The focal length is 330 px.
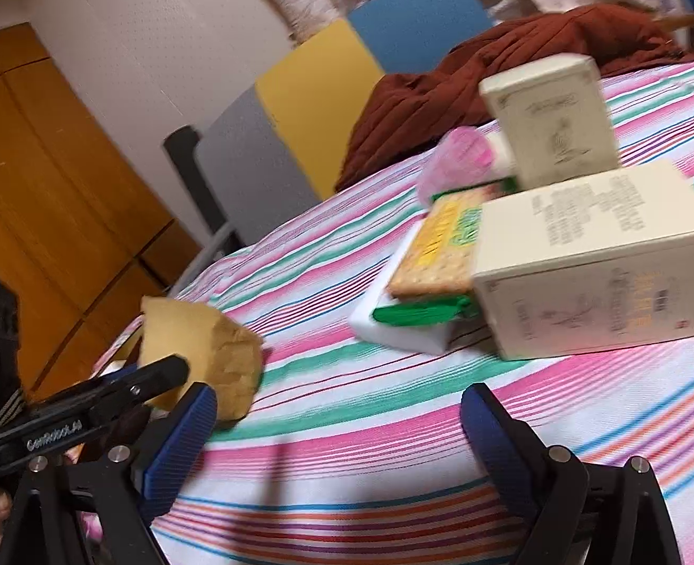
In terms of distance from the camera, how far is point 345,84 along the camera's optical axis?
809 millimetres

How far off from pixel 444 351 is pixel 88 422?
0.172 metres

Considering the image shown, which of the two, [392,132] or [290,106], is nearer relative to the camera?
[392,132]

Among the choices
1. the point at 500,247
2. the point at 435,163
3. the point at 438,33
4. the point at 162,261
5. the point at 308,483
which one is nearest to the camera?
the point at 500,247

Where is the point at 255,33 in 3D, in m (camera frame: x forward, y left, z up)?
(0.938, 0.341, 0.962)

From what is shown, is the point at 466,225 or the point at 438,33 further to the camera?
the point at 438,33

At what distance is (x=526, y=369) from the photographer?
0.114 metres

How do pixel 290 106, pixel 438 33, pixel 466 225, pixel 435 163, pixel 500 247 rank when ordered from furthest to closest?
1. pixel 290 106
2. pixel 438 33
3. pixel 435 163
4. pixel 466 225
5. pixel 500 247

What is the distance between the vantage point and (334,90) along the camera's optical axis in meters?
0.826

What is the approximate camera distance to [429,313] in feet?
0.443

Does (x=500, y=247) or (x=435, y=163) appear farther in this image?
(x=435, y=163)

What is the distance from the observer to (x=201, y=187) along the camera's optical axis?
1205 millimetres

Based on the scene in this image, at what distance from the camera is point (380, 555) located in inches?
3.37

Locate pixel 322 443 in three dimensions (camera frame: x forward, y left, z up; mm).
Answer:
(146, 12, -79)

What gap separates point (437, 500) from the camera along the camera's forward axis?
0.094 m

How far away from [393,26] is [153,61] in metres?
1.075

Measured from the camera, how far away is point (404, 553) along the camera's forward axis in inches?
3.24

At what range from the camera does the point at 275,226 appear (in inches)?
43.40

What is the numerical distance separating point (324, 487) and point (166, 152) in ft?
4.824

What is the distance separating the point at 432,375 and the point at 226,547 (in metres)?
0.138

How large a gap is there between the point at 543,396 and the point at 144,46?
1.714 metres

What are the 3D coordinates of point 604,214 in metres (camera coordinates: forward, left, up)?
(0.081, -0.086, 0.023)

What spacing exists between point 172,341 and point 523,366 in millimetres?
194
